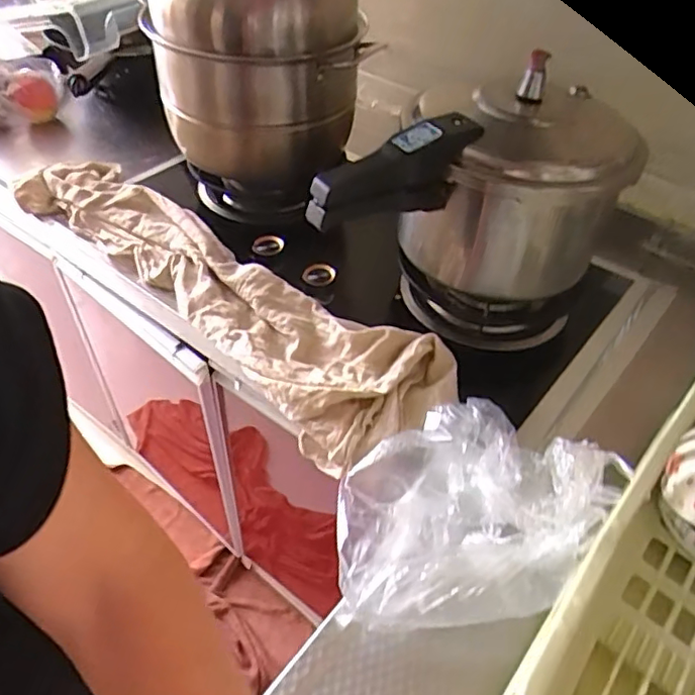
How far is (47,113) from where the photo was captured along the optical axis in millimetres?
1078

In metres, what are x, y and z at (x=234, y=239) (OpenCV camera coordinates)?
(-0.159, -0.152, 0.834)

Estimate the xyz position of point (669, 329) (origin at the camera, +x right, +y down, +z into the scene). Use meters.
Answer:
(0.496, -0.027, 0.913)

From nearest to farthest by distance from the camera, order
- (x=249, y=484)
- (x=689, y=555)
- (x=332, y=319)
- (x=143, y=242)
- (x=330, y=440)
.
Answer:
1. (x=689, y=555)
2. (x=330, y=440)
3. (x=332, y=319)
4. (x=143, y=242)
5. (x=249, y=484)

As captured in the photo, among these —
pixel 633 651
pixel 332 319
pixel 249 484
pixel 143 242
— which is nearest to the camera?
pixel 633 651

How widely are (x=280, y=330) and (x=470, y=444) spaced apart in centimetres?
27.8

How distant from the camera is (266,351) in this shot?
716 mm

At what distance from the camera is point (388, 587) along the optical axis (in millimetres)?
476

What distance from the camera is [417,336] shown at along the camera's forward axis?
2.248ft

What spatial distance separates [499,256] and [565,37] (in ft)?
1.296

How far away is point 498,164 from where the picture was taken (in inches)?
21.80

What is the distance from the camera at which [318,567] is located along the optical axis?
129.9 cm

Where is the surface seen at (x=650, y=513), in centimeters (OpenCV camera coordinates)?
(27.3, 15.0, 53.4)

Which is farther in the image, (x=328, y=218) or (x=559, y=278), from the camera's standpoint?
(x=559, y=278)

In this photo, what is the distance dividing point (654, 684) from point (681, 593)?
0.275 ft

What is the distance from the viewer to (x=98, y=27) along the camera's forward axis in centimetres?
108.4

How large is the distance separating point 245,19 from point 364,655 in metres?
0.670

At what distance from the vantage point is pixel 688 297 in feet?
2.940

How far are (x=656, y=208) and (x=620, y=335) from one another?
23.1 cm

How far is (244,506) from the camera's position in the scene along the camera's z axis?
1441 mm

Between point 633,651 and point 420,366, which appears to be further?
point 420,366

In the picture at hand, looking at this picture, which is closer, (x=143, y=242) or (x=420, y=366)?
(x=420, y=366)

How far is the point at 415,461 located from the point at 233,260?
1.313ft
